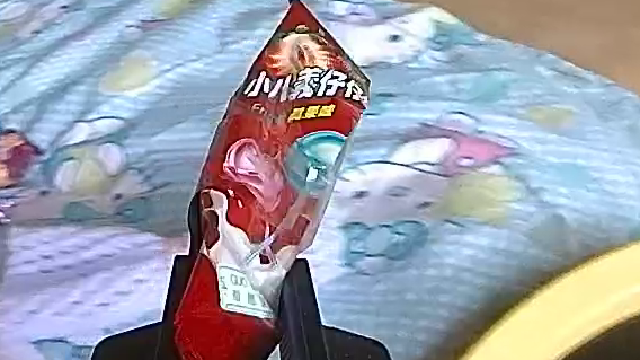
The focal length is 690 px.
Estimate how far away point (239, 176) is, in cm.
12.6
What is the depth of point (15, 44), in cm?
57.5
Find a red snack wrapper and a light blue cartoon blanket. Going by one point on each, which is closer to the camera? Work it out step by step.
Red snack wrapper: at (299, 105), depth ≈ 14.3 cm
Light blue cartoon blanket: at (492, 166), depth ≈ 31.7 cm
Compare the depths: 14.3 < 31.7
Closer: red snack wrapper
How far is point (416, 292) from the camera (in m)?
0.267
